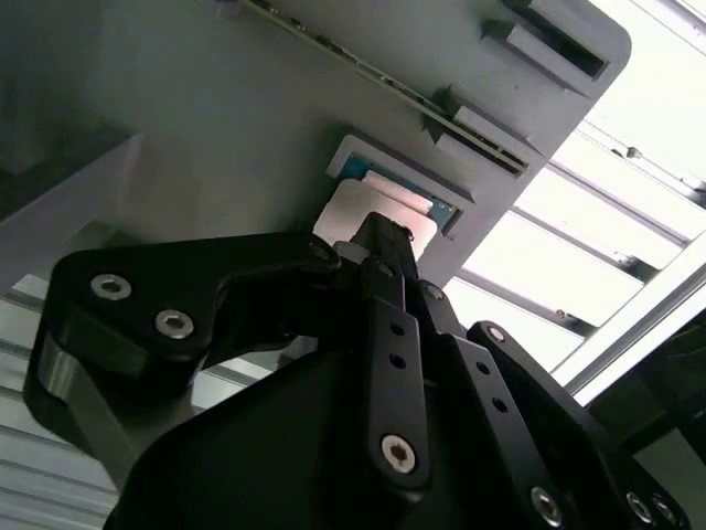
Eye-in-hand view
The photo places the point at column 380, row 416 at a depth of 2.6 in.
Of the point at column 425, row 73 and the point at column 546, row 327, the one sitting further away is the point at column 546, row 327.
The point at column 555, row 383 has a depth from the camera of 4.2 in.
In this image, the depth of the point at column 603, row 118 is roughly 6.6 in.
